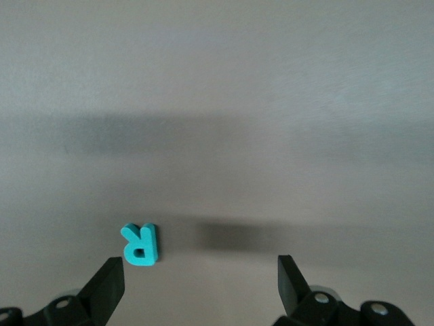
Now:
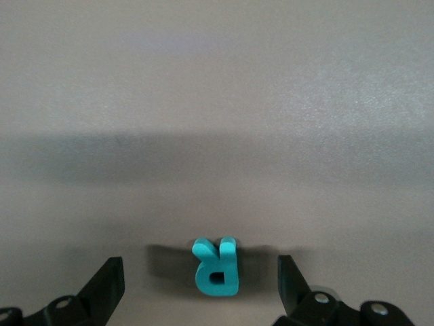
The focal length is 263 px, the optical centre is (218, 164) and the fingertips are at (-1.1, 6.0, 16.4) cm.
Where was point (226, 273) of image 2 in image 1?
[146, 249]
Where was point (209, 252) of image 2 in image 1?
[132, 234]
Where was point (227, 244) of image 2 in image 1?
[145, 228]
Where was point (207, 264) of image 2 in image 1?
[132, 242]
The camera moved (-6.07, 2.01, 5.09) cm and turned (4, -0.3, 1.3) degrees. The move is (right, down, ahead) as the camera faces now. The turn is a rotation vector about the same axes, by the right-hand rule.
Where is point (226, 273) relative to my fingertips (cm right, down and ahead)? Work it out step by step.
Match in image 1: (146, 249)
Lens distortion: small
Corrected for the turn = (146, 249) rotated by (-4, 0.3, -1.3) degrees = (148, 271)
Shift in x = 148 − 226 = -78 px
Pixels from centre = 148 − 218 = -70 px
Depth = (focal length × move right − pixels from centre × move ahead) / shift = (263 × (-6.07) − (-70) × 5.09) / (-78) = (-1596.41 − (-356.3)) / (-78) = -1240.11 / (-78) = 15.9 cm
Right of the camera = (x − centre x) × depth / focal length = (226 − 218) × 15.9 / 263 = 0.5 cm
Down from the camera = (y − centre y) × depth / focal length = (273 − 164) × 15.9 / 263 = 6.6 cm
Offset = (right, down, depth) − fingertips = (0.5, 6.6, 15.9) − (-1.1, 6.0, 16.4) = (1.6, 0.6, -0.5) cm
Between the fingers? yes
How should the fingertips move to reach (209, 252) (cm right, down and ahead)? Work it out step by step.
Match in image 1: (132, 234)
Lens distortion: small
Corrected for the turn = (132, 234) rotated by (-4, 0.3, -1.3) degrees = (134, 256)
Shift in x = 134 − 209 = -75 px
Pixels from centre = 134 − 218 = -84 px
Depth = (focal length × move right − pixels from centre × move ahead) / shift = (263 × (-6.07) − (-84) × 5.09) / (-75) = (-1596.41 − (-427.56)) / (-75) = -1168.85 / (-75) = 15.6 cm
Right of the camera = (x − centre x) × depth / focal length = (209 − 218) × 15.6 / 263 = -0.5 cm
Down from the camera = (y − centre y) × depth / focal length = (252 − 164) × 15.6 / 263 = 5.2 cm
Offset = (right, down, depth) − fingertips = (-0.5, 5.2, 15.6) − (-1.1, 6.0, 16.4) = (0.6, -0.8, -0.8) cm
Between the fingers? yes
